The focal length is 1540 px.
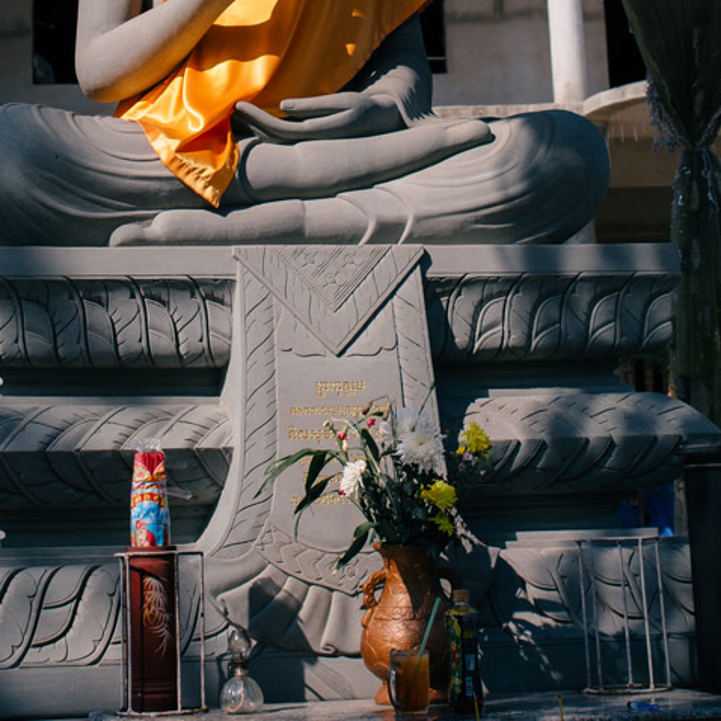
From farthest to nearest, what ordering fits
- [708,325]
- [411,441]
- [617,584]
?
[708,325], [617,584], [411,441]

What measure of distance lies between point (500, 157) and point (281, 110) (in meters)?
0.68

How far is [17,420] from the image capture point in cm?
386

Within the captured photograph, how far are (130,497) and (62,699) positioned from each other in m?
0.59

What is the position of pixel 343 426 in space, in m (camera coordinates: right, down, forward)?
(-0.04, 0.16, 3.73)

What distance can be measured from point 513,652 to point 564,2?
27.0 ft

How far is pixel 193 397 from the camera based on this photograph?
13.5 ft

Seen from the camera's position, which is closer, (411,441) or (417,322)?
(411,441)

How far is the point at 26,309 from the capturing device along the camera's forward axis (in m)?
4.02

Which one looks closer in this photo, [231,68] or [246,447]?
[246,447]

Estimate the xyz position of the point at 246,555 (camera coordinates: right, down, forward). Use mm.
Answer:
(-262, 446, 3545)

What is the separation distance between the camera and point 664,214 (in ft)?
42.2

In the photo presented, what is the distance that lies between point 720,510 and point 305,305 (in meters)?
1.18

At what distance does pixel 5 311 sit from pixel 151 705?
4.57 ft

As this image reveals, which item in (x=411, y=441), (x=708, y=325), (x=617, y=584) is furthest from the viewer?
(x=708, y=325)

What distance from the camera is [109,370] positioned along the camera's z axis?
408 cm

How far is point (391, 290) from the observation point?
155 inches

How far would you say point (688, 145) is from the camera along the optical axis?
4.63 meters

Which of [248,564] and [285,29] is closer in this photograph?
[248,564]

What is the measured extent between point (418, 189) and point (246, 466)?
3.55 feet

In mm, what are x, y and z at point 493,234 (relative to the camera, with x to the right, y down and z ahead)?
(370, -353, 4358)

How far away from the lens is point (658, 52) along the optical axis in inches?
180

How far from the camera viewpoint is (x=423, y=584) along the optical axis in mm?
3091
